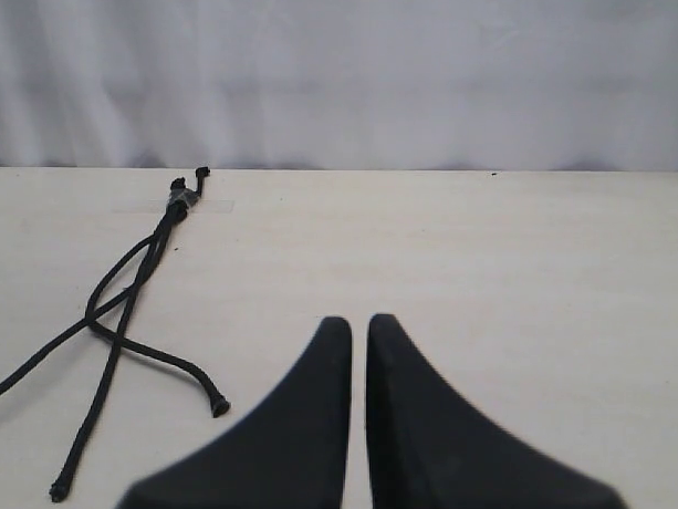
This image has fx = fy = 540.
**Question:** The surface at [248, 221] is how far from the camera in mm? No need to be exact.
**Answer:** 618 millimetres

**Question:** How far back from the lens is the surface at [614, 268] in mm? No need to be exact.
**Answer:** 528 millimetres

**Question:** Distance between the surface at [377, 302] and the surface at [295, 475] please
(in mm) No need to be exact.
**Answer:** 425 millimetres

**Question:** Answer this for the image: the surface at [199, 240] closer to the camera than the surface at [74, 112]? Return a boolean.
**Answer:** True

**Question:** Now determine: the surface at [483, 362] or the surface at [377, 302], which is farther from the camera?
**Answer:** The surface at [377, 302]

**Question:** Compute the depth of the surface at [295, 475] in camera coordinates. (in mm) No need to be exact.
**Answer:** 59 millimetres

